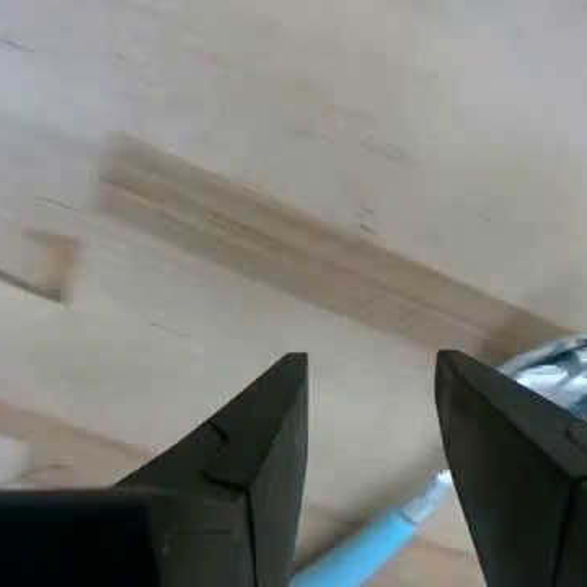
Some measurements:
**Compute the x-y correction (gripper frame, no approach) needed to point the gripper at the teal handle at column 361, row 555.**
left: 0.2 cm; down: 6.9 cm

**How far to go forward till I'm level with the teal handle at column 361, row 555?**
about 2.1 cm

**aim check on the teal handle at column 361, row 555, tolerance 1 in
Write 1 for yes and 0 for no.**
0

